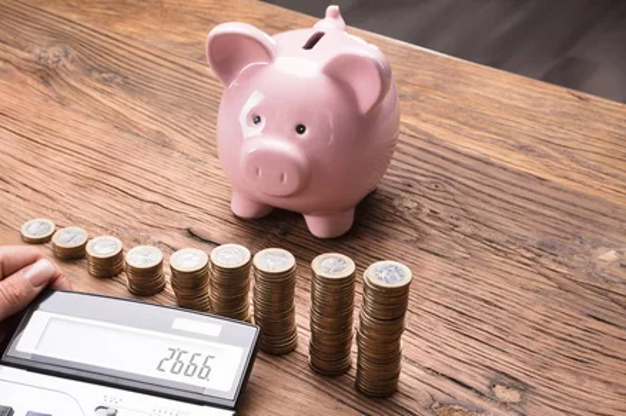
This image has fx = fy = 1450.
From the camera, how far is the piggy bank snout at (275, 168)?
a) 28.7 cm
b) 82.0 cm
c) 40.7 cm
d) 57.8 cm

b) 82.0 cm

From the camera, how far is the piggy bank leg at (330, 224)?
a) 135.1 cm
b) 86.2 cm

b) 86.2 cm

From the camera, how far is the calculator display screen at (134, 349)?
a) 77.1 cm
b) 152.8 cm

a) 77.1 cm

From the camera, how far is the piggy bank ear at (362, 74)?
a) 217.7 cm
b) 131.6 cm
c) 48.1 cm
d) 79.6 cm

d) 79.6 cm

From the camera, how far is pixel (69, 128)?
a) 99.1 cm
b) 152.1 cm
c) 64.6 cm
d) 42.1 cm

a) 99.1 cm

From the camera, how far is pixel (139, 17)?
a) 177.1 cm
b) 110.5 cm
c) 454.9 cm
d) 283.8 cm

b) 110.5 cm

